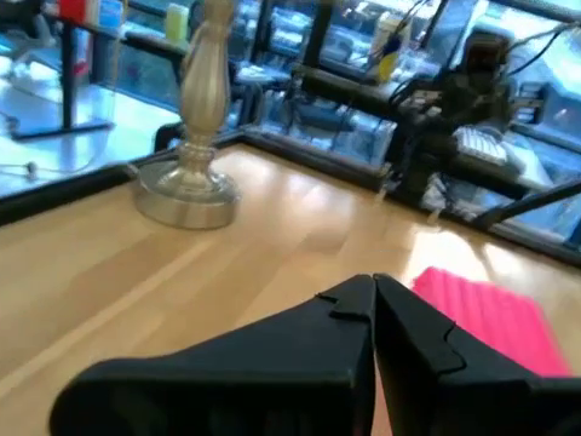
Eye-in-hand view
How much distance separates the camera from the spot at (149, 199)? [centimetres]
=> Roughly 46.1 centimetres
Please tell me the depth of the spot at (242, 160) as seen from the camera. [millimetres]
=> Roughly 738 millimetres
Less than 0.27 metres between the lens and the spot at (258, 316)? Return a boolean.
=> False
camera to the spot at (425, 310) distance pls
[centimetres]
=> Roughly 7.8 centimetres
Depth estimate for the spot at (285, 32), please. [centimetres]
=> Roughly 326.5 centimetres
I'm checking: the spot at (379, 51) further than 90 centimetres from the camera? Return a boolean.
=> True
